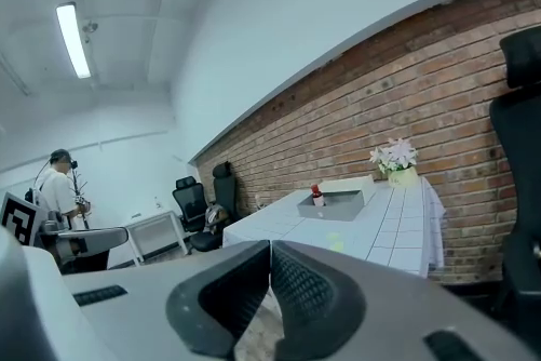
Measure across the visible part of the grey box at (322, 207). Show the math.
Real size ≈ 24.9 cm
Edge pixels: (298, 209), (363, 205)
Size in pixels = sqrt((363 - 298)^2 + (209 - 205)^2) = 65 px
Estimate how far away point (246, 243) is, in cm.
9.9
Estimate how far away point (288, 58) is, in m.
0.82
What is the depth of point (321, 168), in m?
0.99
